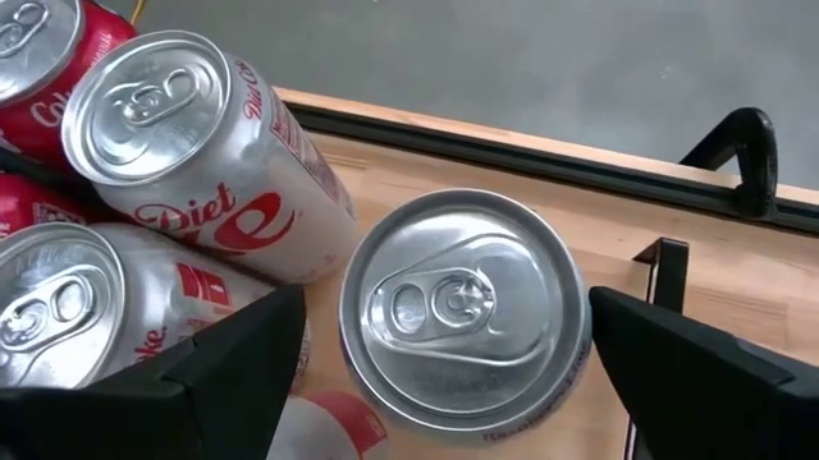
**Specify the displacement of the fingertips to the Diet Coke can at (211, 159), resolved along the gripper's left-right, up-down and forward-back axes.
[A] right: 6.9 centimetres; up: 3.3 centimetres; forward: 2.2 centimetres
[B] left: 6.9 centimetres; up: 3.3 centimetres; forward: 2.2 centimetres
[C] right: 6.9 centimetres; down: 3.3 centimetres; forward: 2.2 centimetres
[D] left: 6.9 centimetres; down: 3.3 centimetres; forward: 2.2 centimetres**
B

**whats the distance to the silver-topped can at (461, 313) from the gripper fingers**
0.9 centimetres

